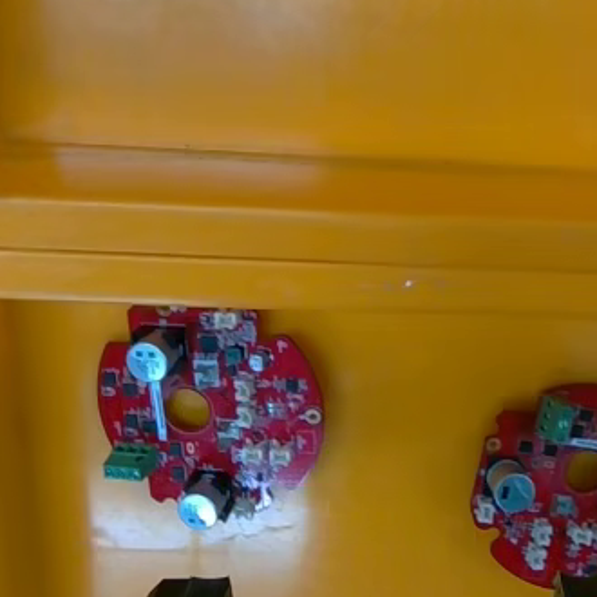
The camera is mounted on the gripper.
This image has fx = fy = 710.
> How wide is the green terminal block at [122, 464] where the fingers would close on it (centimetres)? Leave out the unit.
1.9
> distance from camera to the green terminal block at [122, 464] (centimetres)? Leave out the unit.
27.3
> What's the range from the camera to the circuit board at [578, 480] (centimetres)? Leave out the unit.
29.9
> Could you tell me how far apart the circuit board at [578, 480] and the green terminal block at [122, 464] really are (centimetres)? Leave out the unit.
18.5
